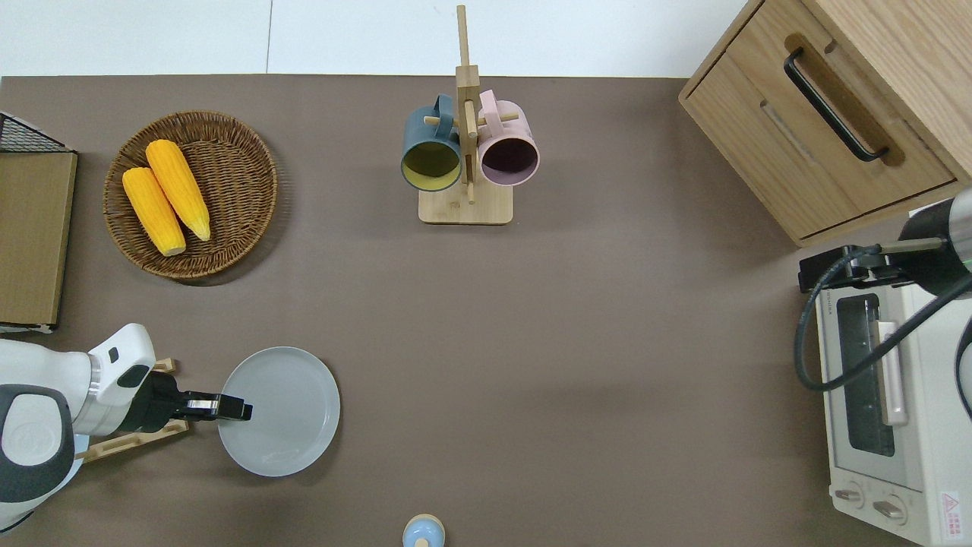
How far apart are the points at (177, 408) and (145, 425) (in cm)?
3.6
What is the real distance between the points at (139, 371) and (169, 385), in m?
0.07
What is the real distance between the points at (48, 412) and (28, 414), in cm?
1.6
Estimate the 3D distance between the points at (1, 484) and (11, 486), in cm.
0.7
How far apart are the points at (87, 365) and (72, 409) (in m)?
0.05
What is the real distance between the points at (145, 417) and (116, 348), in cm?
8.9
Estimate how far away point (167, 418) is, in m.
0.63
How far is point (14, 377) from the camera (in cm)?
50.4
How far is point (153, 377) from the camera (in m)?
0.63
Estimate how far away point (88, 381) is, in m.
0.56
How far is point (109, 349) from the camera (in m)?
0.59
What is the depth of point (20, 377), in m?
0.51
